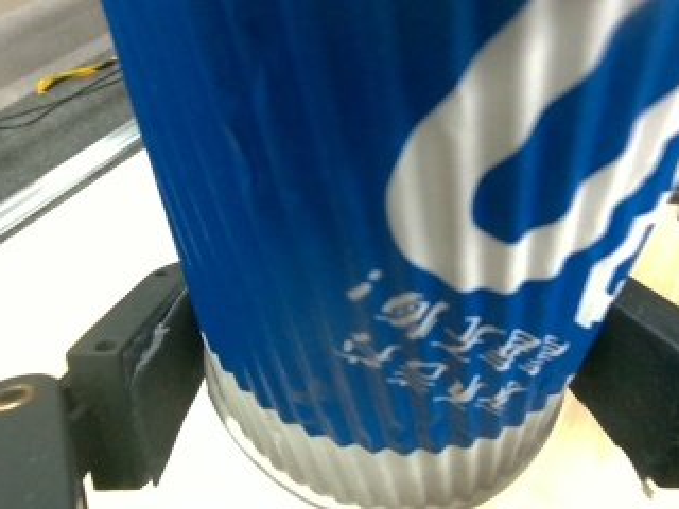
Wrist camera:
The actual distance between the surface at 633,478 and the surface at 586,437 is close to 4.1 cm.
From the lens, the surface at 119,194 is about 47.4 cm away.
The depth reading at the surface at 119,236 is 44.7 cm.
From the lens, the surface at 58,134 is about 139.3 cm away.
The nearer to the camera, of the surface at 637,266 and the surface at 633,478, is the surface at 633,478.
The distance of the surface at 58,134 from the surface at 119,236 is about 119.8 cm.
